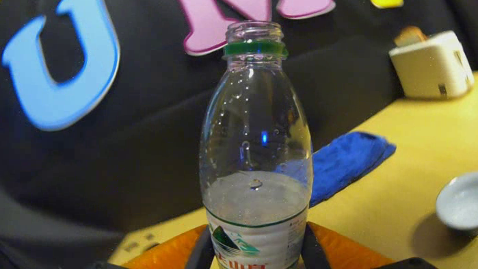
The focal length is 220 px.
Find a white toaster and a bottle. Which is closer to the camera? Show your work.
White toaster: pixel (433, 70), depth ≈ 37.8 cm
Bottle: pixel (254, 157), depth ≈ 9.5 cm
Comparison: 9.5 < 37.8
Closer: bottle
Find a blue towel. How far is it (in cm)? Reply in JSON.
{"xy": [357, 150], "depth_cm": 34.1}
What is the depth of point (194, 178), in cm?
42.6
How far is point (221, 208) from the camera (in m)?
0.098
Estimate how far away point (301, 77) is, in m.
0.422
